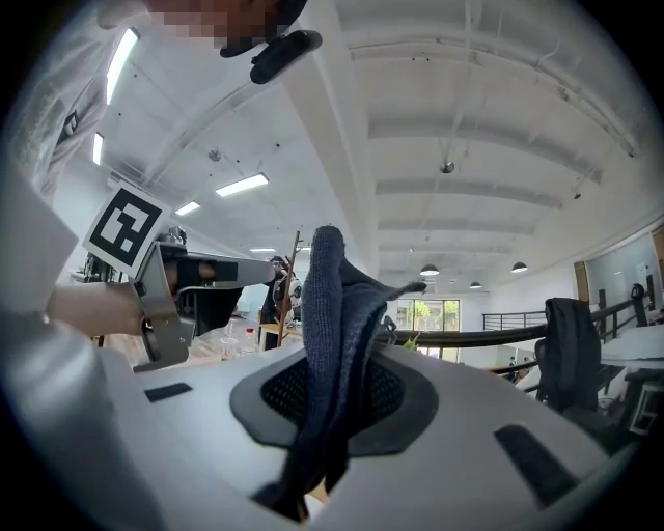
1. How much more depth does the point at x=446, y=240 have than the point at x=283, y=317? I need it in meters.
Around 3.18 m.
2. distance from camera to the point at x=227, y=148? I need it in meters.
Around 2.15 m.
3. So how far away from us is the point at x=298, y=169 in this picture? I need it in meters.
Around 2.77 m.
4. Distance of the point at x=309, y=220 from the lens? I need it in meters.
Around 4.40 m.
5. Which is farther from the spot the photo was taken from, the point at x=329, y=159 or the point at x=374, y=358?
The point at x=329, y=159.
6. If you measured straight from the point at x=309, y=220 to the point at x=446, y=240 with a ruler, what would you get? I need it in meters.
Around 4.26 m.
